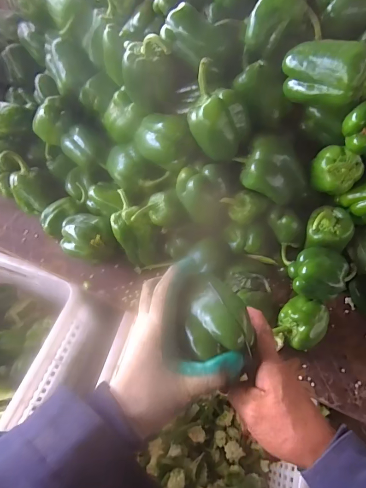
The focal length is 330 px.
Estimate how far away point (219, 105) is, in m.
0.39
